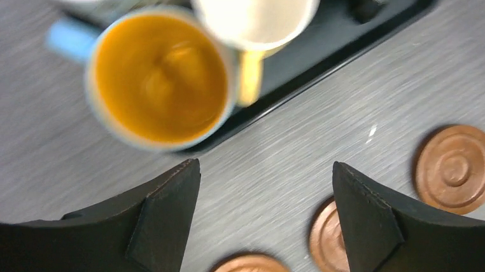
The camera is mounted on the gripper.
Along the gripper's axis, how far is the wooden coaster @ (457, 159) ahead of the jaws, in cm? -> 10.2
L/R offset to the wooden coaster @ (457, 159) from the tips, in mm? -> 228 right
